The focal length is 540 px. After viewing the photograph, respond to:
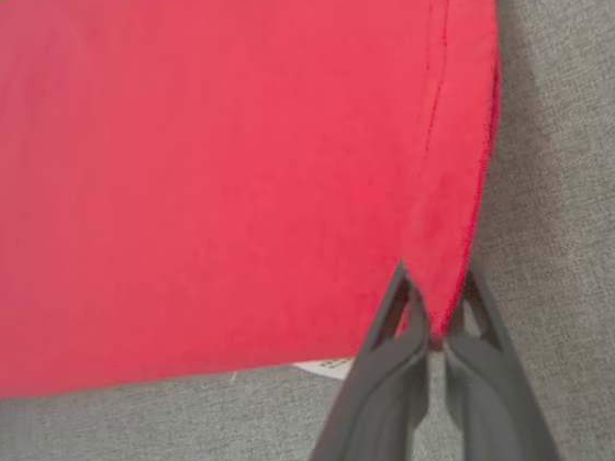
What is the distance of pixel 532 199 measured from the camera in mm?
134

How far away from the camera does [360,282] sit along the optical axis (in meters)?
0.157

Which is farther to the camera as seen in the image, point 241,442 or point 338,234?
point 241,442

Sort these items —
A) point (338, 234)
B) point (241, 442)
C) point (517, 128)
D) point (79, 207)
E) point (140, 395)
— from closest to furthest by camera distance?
point (517, 128)
point (338, 234)
point (241, 442)
point (140, 395)
point (79, 207)

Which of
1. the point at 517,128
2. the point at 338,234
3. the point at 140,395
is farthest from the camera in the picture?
the point at 140,395

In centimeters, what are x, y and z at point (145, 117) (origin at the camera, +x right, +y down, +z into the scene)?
(-6.3, -4.6, 24.0)

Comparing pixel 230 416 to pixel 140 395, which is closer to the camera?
pixel 230 416

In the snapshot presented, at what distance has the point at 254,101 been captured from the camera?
0.200 metres

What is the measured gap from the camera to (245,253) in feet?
0.616

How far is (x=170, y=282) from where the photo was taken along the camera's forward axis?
0.208m

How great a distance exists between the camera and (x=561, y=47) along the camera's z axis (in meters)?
0.136

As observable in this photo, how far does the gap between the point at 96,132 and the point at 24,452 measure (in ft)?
0.450

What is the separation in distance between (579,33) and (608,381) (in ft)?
0.303

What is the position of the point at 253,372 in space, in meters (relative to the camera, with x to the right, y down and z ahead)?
(-0.016, 0.046, 0.187)

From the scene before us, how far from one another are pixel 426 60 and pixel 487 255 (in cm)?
6.1

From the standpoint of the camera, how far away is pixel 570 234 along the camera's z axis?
0.126 metres

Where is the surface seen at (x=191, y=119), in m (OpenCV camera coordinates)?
(-0.042, -0.042, 0.220)

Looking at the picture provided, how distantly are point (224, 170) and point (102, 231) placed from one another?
66mm

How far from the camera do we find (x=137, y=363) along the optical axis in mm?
213

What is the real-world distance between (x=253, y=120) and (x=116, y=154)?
7.4cm

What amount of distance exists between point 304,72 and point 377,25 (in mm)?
30

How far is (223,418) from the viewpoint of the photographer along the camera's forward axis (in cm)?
19.3

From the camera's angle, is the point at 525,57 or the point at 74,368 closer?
the point at 525,57
